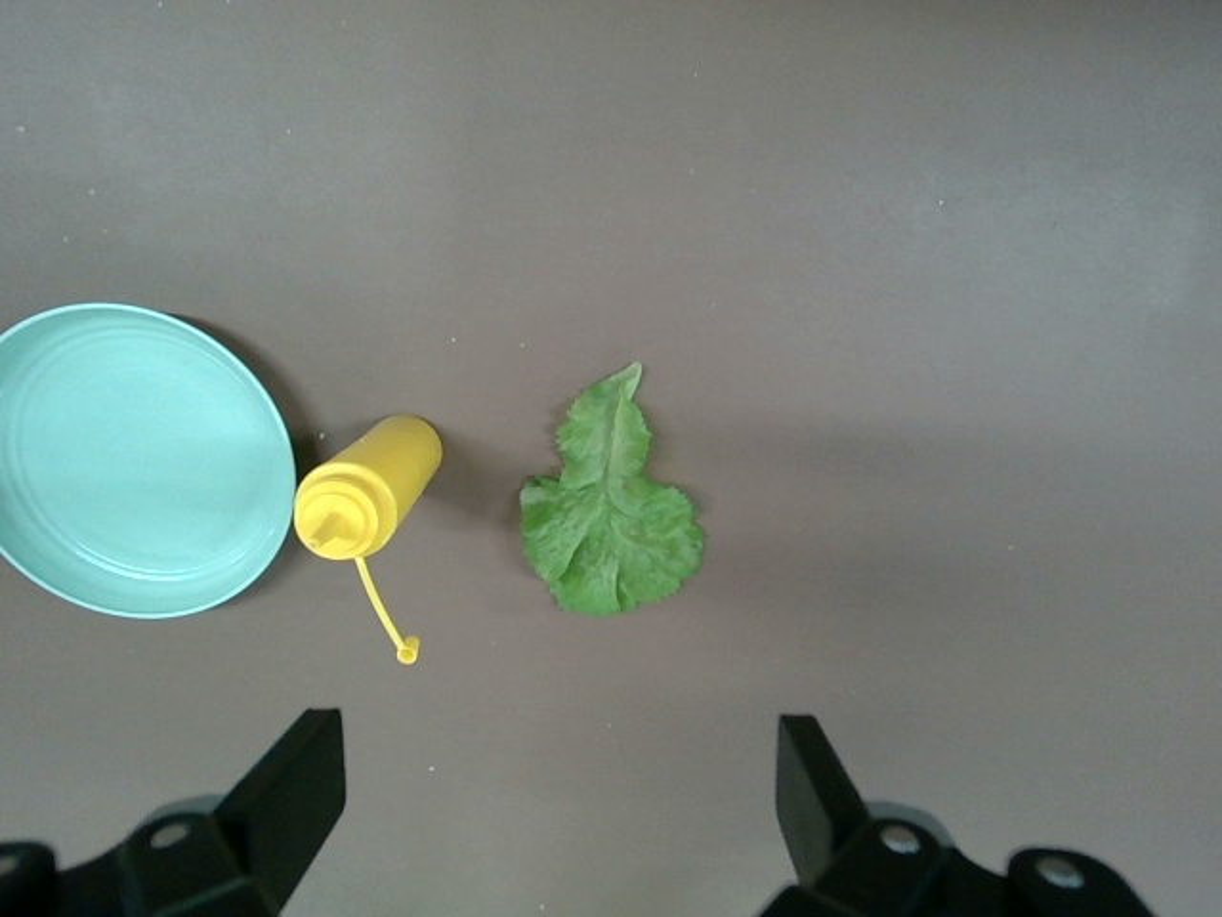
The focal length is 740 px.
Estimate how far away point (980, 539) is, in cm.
52.0
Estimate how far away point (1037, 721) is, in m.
0.561
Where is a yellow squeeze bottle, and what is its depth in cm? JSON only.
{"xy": [358, 495], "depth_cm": 33.3}
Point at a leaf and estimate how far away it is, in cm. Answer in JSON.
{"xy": [613, 539], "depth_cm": 49.3}
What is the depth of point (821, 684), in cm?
54.1
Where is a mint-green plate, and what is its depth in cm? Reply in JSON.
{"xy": [146, 457], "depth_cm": 46.3}
